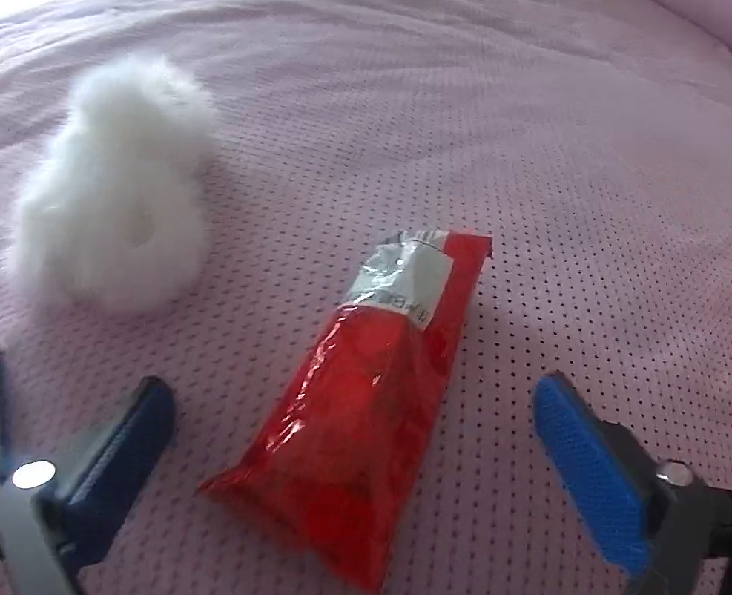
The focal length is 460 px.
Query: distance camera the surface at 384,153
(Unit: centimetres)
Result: roughly 19.9cm
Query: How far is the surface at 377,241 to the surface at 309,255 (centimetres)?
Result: roughly 2.5cm
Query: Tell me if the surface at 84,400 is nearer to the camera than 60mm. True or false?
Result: false
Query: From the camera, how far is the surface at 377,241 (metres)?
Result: roughly 0.165m
